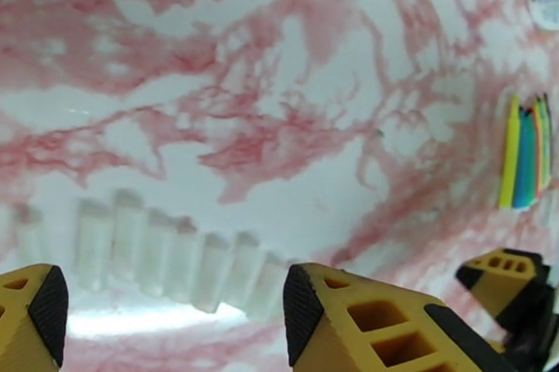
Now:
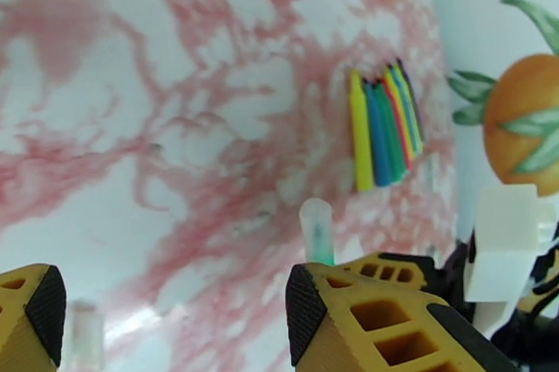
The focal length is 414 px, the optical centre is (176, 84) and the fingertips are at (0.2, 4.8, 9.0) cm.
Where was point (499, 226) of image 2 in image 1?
out of view
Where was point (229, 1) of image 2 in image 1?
[439, 16]
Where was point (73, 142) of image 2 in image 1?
[322, 116]
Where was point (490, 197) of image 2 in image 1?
out of view
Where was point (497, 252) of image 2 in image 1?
out of view
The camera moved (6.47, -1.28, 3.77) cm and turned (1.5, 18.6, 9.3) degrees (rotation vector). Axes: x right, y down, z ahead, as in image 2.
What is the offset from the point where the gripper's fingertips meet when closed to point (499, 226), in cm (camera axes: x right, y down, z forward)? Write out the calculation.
In image 1: out of view, so can't triangulate
Depth by eye ≈ 11.5 cm
Right of the camera ≈ 13.0 cm
Down from the camera ≈ 5.7 cm
Offset = (right, down, depth) − fingertips = (13.0, 5.7, 11.5) − (0.2, 4.8, 9.0) = (12.8, 0.9, 2.5) cm
Between the fingers? no
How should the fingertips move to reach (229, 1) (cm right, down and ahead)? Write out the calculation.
In image 1: (439, 16)
Lens distortion: too large to triangulate
Depth by eye ≈ 29.3 cm
Right of the camera ≈ 3.9 cm
Down from the camera ≈ -6.0 cm
Offset = (right, down, depth) − fingertips = (3.9, -6.0, 29.3) − (0.2, 4.8, 9.0) = (3.7, -10.8, 20.3) cm
Between the fingers? no
